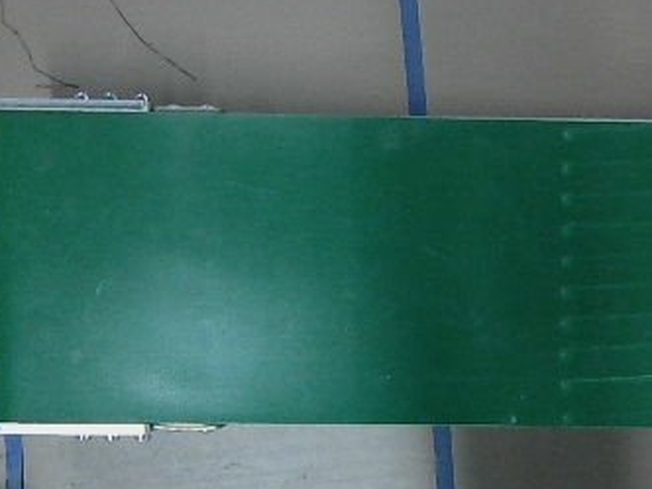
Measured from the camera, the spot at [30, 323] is 0.454 m away.
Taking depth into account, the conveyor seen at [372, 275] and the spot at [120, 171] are 0.131 m apart.
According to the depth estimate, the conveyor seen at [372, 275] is 0.443 m from the camera.
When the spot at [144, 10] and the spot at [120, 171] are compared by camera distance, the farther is the spot at [144, 10].
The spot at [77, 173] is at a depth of 0.455 m.
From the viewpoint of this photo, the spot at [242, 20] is 0.525 m away.
